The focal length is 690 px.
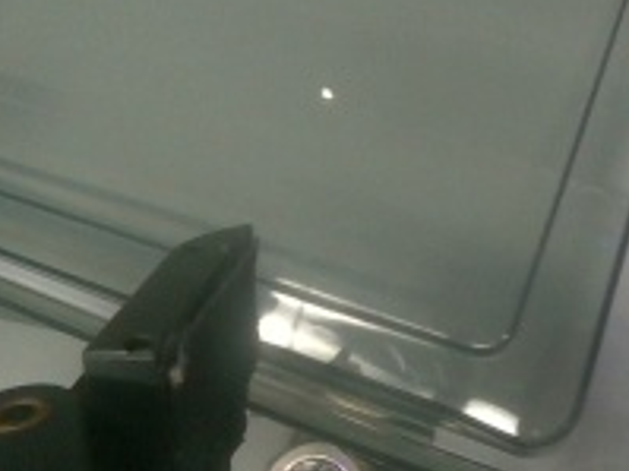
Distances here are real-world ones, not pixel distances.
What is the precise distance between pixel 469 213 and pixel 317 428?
0.058 metres

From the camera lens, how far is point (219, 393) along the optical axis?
0.081 meters

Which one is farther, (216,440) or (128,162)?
(128,162)

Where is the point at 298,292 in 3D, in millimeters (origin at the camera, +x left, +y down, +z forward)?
(3, 11, 139)

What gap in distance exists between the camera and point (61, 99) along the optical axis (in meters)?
0.178

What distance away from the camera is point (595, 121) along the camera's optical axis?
0.435 ft

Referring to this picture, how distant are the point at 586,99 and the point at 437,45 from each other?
0.035m

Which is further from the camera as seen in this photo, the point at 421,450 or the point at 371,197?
the point at 371,197

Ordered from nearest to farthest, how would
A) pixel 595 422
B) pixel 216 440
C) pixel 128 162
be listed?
pixel 216 440 < pixel 595 422 < pixel 128 162

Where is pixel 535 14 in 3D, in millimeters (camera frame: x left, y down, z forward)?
(-48, -48, 144)

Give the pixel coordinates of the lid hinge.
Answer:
(96, 311)

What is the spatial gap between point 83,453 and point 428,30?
12.0 cm

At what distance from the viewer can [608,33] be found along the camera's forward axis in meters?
0.137

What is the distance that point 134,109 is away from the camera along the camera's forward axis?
0.172m

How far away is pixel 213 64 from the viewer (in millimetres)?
170

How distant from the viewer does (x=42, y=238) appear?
0.528 feet

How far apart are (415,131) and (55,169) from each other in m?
0.086

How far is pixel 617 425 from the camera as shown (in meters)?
0.119
